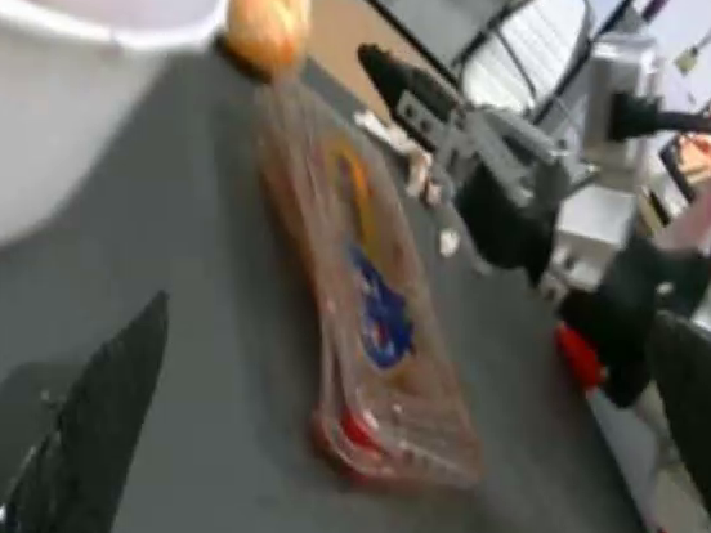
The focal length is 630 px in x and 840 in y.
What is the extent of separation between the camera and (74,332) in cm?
23.3

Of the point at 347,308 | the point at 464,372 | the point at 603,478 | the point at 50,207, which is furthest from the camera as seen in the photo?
the point at 603,478

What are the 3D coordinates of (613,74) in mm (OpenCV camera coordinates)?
(111, -62, 273)

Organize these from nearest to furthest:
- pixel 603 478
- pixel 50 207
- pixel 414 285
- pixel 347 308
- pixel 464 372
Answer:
1. pixel 50 207
2. pixel 347 308
3. pixel 414 285
4. pixel 464 372
5. pixel 603 478

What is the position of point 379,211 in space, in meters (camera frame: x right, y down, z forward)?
(0.014, -0.024, 0.371)

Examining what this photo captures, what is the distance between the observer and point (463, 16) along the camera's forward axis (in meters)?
3.40

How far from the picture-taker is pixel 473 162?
31.4 centimetres

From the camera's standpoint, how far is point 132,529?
0.680ft

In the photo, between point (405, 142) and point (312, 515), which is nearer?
point (312, 515)

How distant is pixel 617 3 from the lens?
3390 mm

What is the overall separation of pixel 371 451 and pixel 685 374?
7.24 inches

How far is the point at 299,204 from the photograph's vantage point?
0.33 meters

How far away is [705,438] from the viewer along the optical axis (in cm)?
10.4

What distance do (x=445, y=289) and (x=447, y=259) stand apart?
0.04 meters

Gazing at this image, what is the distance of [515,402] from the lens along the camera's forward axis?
478 millimetres

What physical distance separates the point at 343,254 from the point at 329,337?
0.04 metres

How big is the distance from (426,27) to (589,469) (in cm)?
307.5

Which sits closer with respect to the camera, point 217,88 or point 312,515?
point 312,515

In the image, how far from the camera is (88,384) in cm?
9.3

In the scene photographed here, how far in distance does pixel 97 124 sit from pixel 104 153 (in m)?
0.10

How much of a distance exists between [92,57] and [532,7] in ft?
8.73

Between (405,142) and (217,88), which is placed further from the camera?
(405,142)

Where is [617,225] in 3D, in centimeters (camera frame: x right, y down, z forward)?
(11.8, -1.4, 28.3)
